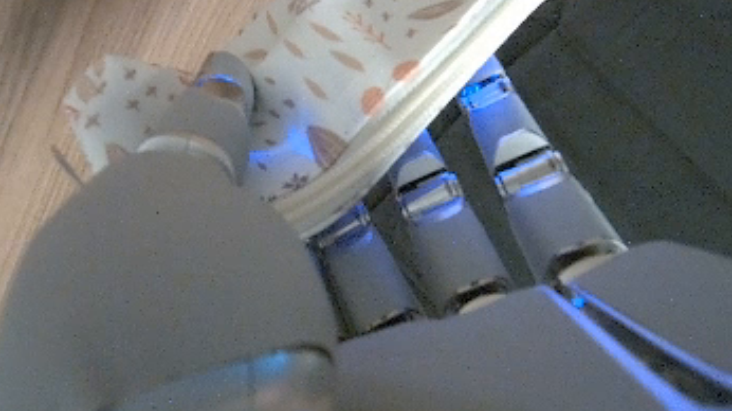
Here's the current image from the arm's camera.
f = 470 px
Report the depth value at the surface at 597,126. 71.7 cm
What is the depth value of the surface at 699,166? 69.1 cm
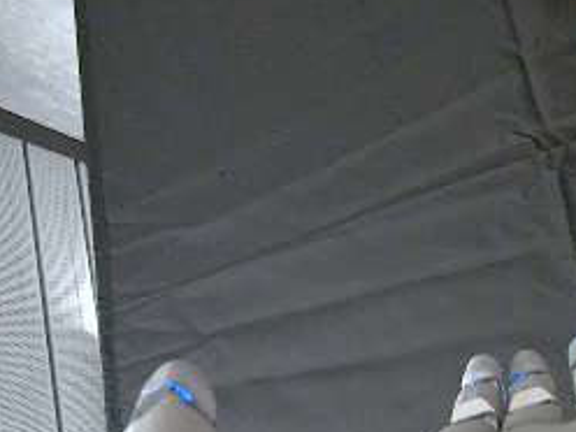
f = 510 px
Report the depth value at the black curtain seen at 335,154. 75.7 cm
What is the depth value of the surface at 5,59? 159.3 cm
